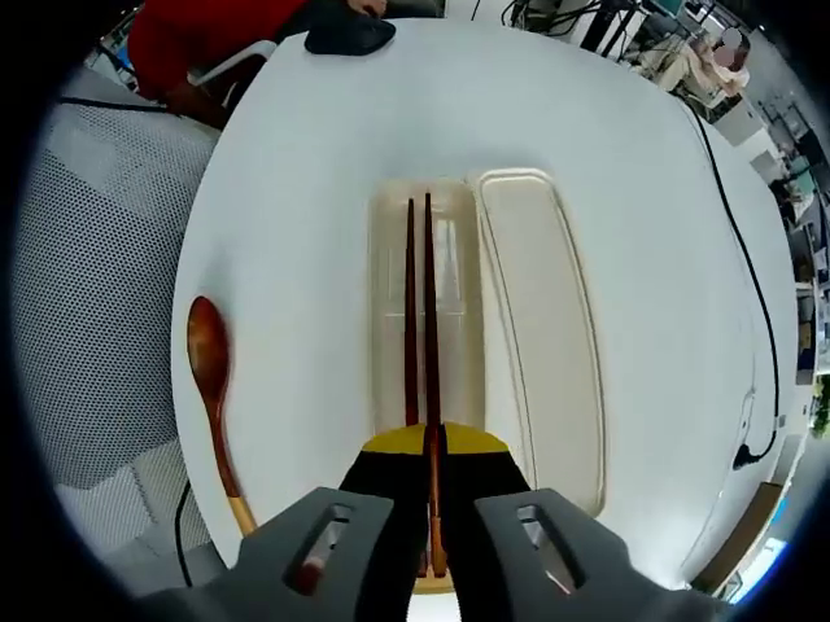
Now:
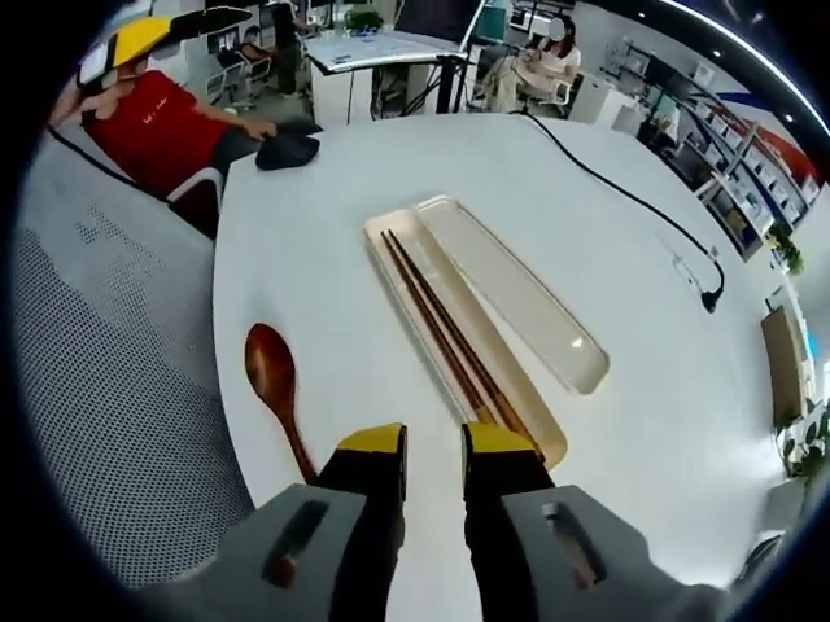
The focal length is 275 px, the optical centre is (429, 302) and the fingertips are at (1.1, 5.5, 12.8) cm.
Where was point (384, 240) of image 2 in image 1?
[408, 213]
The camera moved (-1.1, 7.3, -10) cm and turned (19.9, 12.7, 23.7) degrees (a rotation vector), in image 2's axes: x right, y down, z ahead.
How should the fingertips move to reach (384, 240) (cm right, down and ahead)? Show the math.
In image 1: (408, 213)
Lens distortion: small
With the camera's turn undone = (408, 213) rotated by (-19.9, -12.7, -23.7) degrees = (333, 336)
Disparity in y = 336 − 240 = 96 px
Pixels from centre = 336 − 302 = 34 px
Depth = (focal length × move down − pixels from centre × move ahead) ÷ disparity = (275 × 7.3 − 34 × (-10)) ÷ 96 = (2007.5 − (-340)) ÷ 96 = 2347.5 ÷ 96 = 24.5 cm
Right of the camera ≈ -4.1 cm
Down from the camera ≈ -5.7 cm
Offset = (right, down, depth) − fingertips = (-4.1, -5.7, 24.5) − (1.1, 5.5, 12.8) = (-5.2, -11.2, 11.7) cm
Between the fingers? no
